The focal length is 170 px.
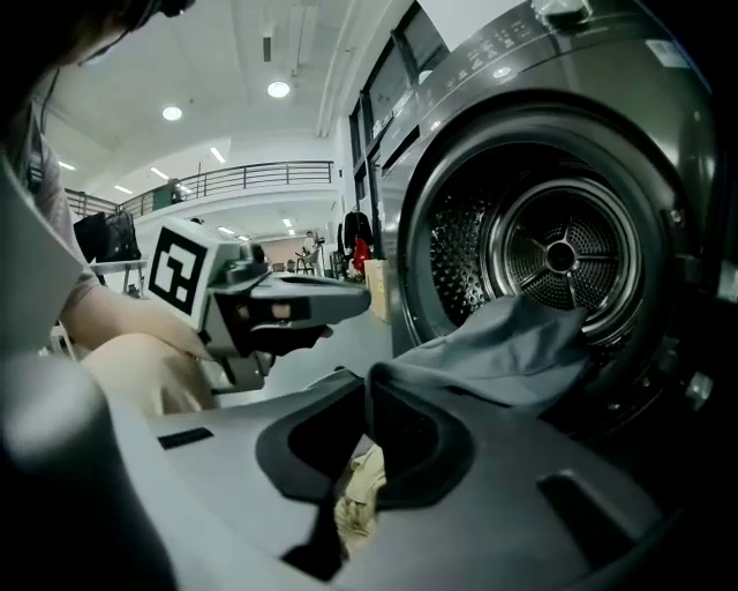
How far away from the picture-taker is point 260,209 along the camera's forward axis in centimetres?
438.5

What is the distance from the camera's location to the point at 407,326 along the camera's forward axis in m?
0.41

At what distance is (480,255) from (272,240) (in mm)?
6131

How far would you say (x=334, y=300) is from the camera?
0.14m

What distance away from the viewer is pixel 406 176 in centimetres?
31.0

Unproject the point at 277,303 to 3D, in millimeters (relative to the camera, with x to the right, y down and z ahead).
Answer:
(-69, 9, 124)

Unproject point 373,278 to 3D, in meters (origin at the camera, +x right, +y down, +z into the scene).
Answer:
(0.045, -0.114, 1.503)

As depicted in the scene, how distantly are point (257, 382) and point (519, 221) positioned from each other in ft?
2.65

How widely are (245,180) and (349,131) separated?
317.8cm

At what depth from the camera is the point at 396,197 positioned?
0.37 metres

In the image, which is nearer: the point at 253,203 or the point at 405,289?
the point at 405,289

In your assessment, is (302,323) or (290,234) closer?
(302,323)

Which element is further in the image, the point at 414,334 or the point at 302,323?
the point at 414,334

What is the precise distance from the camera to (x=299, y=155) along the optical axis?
4209mm

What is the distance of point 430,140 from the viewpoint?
8.79 inches

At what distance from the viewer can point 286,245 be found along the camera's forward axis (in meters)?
5.39

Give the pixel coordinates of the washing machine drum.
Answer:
(562, 257)

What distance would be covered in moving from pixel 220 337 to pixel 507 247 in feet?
2.66
